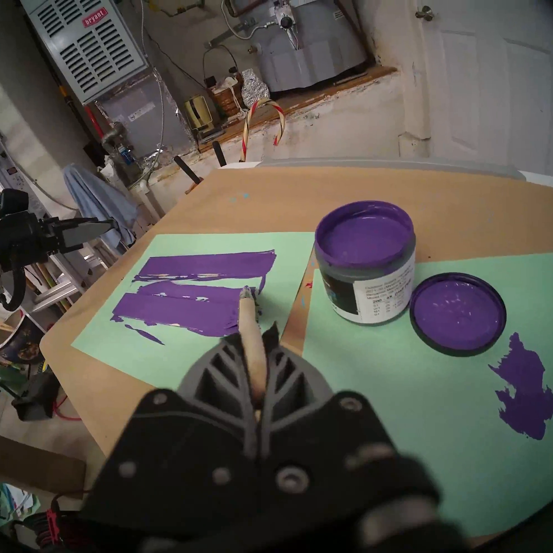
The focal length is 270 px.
How wide is the paint jar at (x=364, y=248) where the fingers would close on it? Answer in a sentence.
Answer: The real-world width of the paint jar at (x=364, y=248) is close to 7 centimetres.
what length is the paint jar at (x=364, y=248)
Answer in a sentence.
Answer: The maximum extent of the paint jar at (x=364, y=248) is roughly 10 centimetres.
Measure the purple-smeared lid at (x=458, y=313) to the paint jar at (x=364, y=248), straight line. Answer in a sentence.
Answer: The segment joining the purple-smeared lid at (x=458, y=313) and the paint jar at (x=364, y=248) has a length of 9 centimetres.
